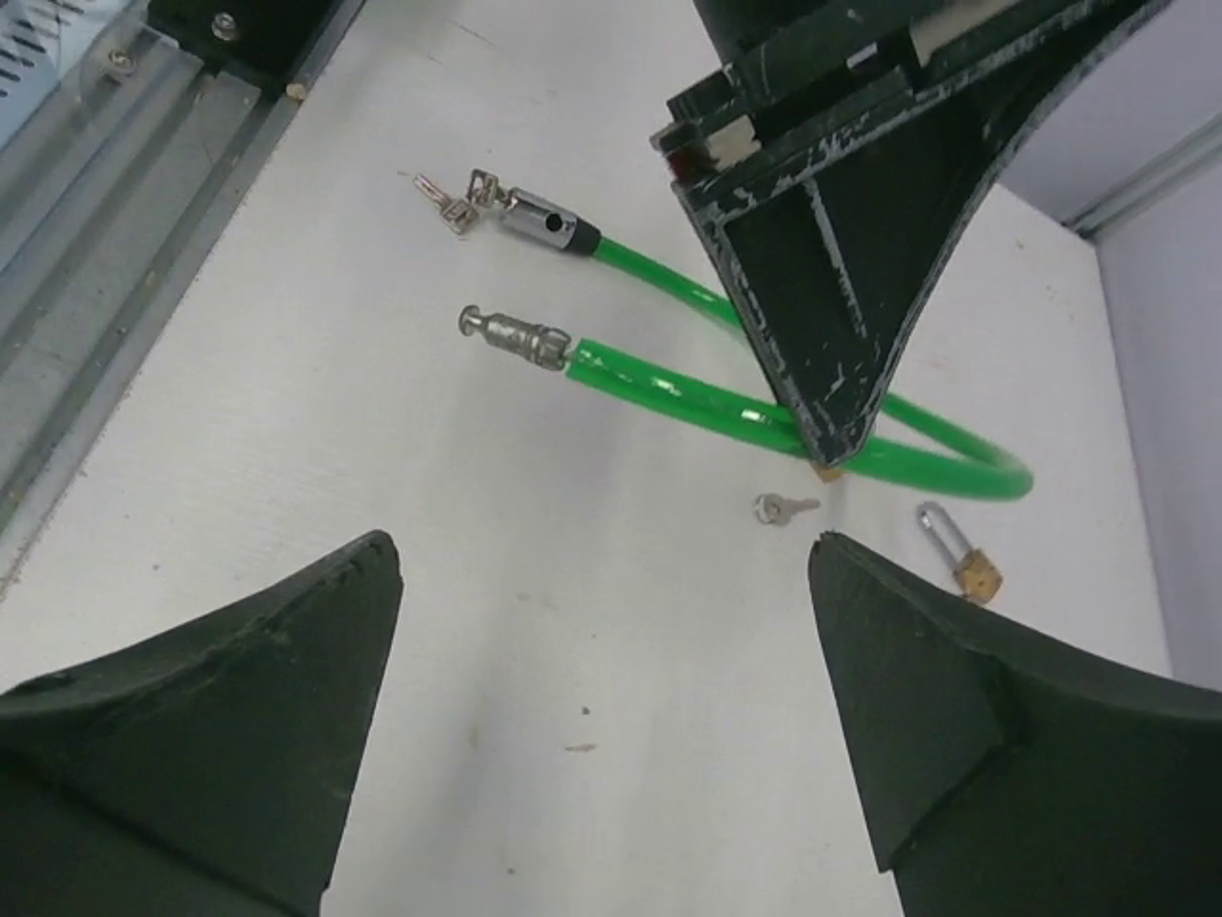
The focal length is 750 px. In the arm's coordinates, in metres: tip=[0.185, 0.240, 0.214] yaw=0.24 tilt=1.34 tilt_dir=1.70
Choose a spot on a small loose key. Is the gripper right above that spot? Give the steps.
Small loose key: pixel (781, 507)
Where the gripper would land: (404, 686)
Error right in the image ~ 0.209 m
Error up in the image ~ 0.117 m
Image right, in the arm's axes = (cos(yaw), sin(yaw)) = (cos(0.24), sin(0.24)) = (0.971, 0.238)
Image up, in the arm's axes = (-sin(yaw), cos(yaw)) = (-0.238, 0.971)
Move = error right * image right + error up * image up = 0.209 * (0.971, 0.238) + 0.117 * (-0.238, 0.971) = (0.175, 0.163) m
New position = tip + move = (0.185, 0.240) + (0.175, 0.163) = (0.360, 0.403) m
Distance to move = sqrt(0.175**2 + 0.163**2) = 0.239 m
Lined up (within 0.02 m)? 0.239 >= 0.02, so no
